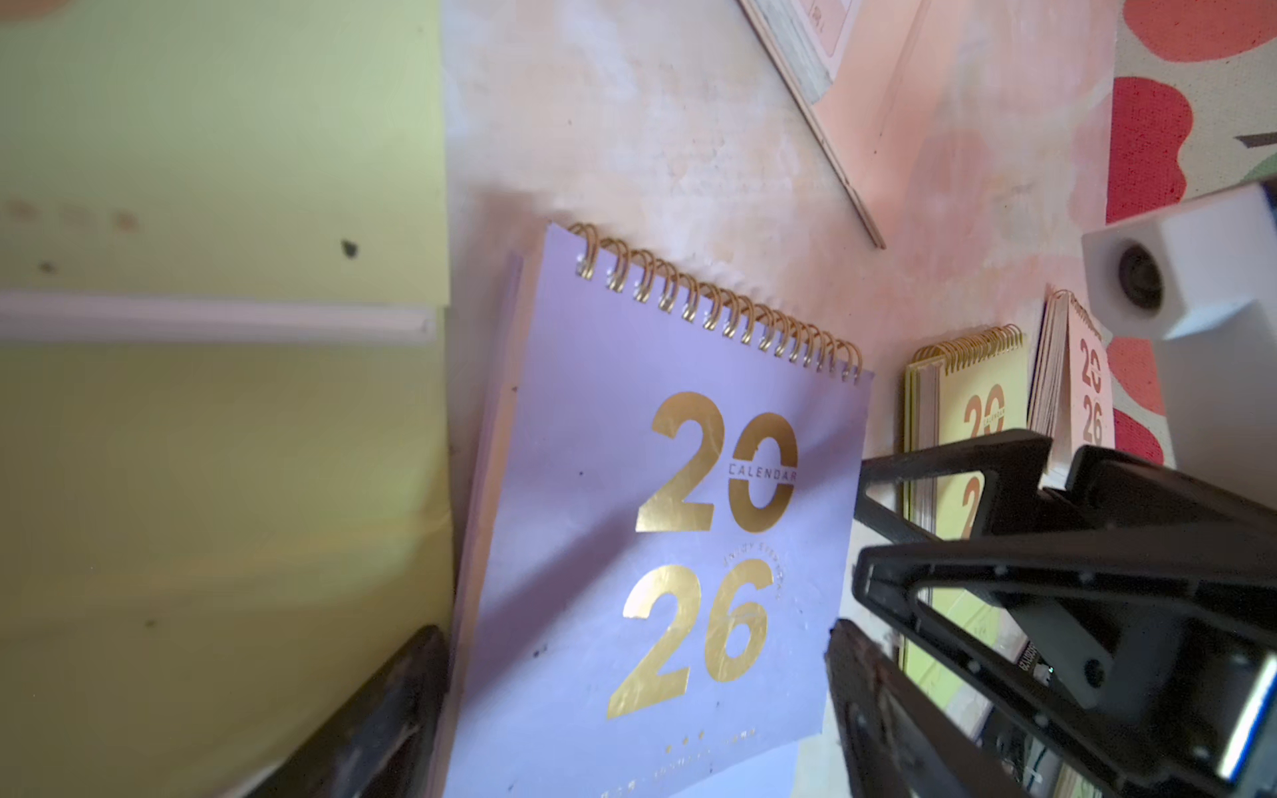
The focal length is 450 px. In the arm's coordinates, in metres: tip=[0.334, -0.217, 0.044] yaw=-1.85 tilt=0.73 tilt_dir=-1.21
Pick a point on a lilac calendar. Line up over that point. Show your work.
Lilac calendar: at (658, 519)
Spot straight below the gripper: (594, 610)
Gap right in the picture ~ 0.018 m
Gap up in the picture ~ 0.018 m
Picture right, in the arm's axes = (cos(yaw), sin(yaw)) = (cos(-1.85), sin(-1.85)) = (-0.276, -0.961)
Picture up, in the arm's axes = (-sin(yaw), cos(yaw)) = (0.961, -0.276)
Move = gap right * picture right + gap up * picture up = 0.018 * (-0.276, -0.961) + 0.018 * (0.961, -0.276) = (0.012, -0.022) m
Target = tip + move = (0.334, -0.217) + (0.012, -0.022) = (0.346, -0.239) m
Length of the move = sqrt(0.012**2 + (-0.022)**2) = 0.025 m
Already lined up (within 0.02 m)? 0.025 >= 0.02, so no
